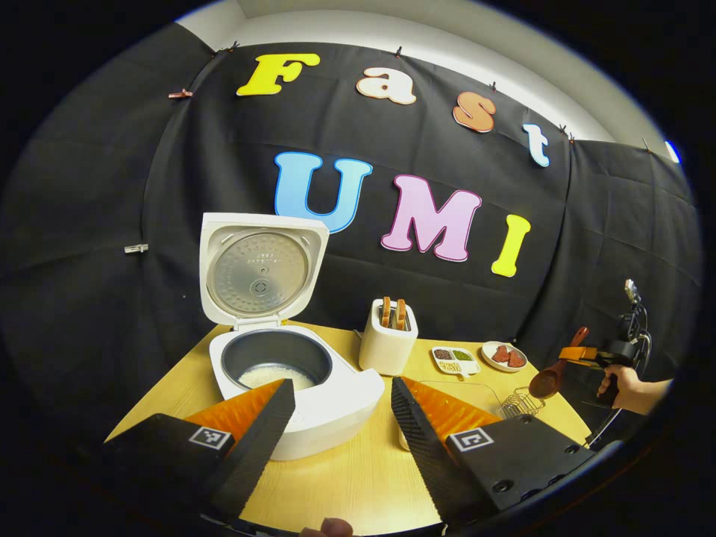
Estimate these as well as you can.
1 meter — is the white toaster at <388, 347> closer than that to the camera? Yes.
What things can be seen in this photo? There is an open rice cooker, a toaster with bread, a divided tray of food, a plate of reddish food, a wire basket, a hand holding a device, a brown ladle or spoon, a table, and colorful letters on a black curtain.
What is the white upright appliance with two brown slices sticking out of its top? It is a toaster with two slices of bread in it.
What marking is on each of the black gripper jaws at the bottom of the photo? Each jaw has a square black-and-white marker on it.
